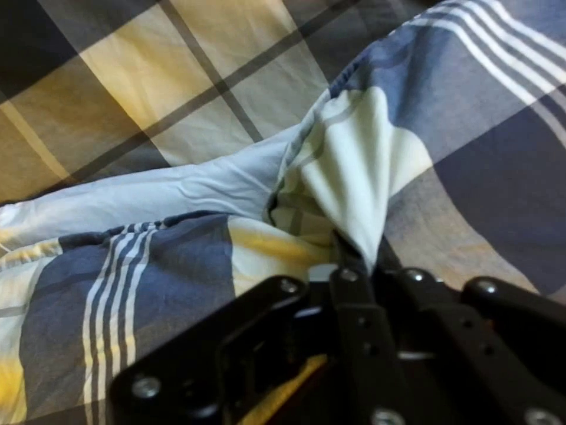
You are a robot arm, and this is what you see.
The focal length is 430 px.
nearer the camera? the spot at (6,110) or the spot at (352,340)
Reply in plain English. Of the spot at (6,110) and the spot at (352,340), the camera is closer to the spot at (352,340).
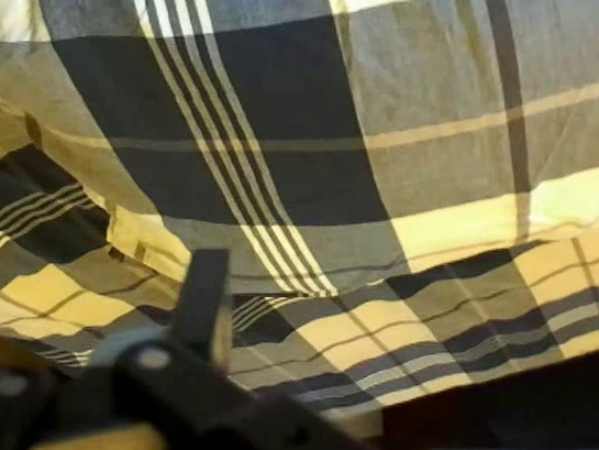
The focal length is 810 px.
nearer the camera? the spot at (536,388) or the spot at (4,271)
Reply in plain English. Of the spot at (536,388) and the spot at (4,271), the camera is closer to the spot at (4,271).
